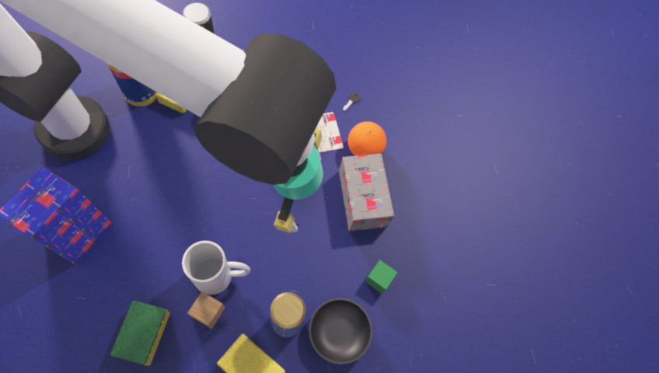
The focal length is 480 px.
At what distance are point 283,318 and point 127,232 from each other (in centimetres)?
35.9

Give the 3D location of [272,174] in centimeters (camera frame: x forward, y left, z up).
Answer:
(45.3, 5.3, 1.1)

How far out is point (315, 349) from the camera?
0.800 m

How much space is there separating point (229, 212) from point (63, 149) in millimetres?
326

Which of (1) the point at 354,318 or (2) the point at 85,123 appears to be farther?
(2) the point at 85,123

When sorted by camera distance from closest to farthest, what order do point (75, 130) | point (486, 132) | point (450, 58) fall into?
point (75, 130) → point (486, 132) → point (450, 58)

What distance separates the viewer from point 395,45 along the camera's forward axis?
43.45 inches

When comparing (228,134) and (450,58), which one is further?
(450,58)

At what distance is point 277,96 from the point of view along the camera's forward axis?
41.6cm

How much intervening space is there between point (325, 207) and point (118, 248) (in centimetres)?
38.2

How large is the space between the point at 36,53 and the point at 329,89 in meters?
0.540

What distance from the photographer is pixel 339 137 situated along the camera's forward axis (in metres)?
0.996

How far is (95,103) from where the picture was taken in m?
0.937

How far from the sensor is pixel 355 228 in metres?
0.906

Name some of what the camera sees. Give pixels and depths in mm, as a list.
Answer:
- sponge (141, 332): 782 mm
- card (329, 133): 997 mm
- block (206, 309): 800 mm
- mug (207, 265): 866 mm

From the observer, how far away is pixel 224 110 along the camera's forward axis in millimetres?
409

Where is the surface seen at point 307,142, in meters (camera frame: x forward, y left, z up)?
(0.450, 0.021, 0.041)

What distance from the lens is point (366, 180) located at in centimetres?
89.4
